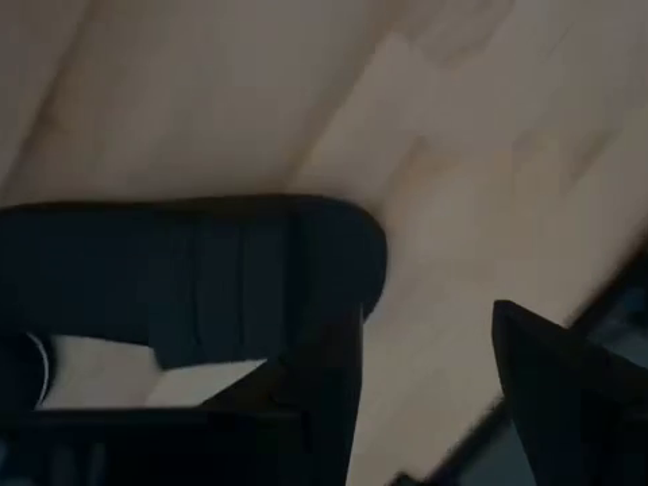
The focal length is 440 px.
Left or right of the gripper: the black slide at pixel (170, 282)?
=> left
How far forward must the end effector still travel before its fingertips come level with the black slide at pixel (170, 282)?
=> around 10.2 centimeters
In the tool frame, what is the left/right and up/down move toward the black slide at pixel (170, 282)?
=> 12.0 centimeters left, then 3.6 centimeters down
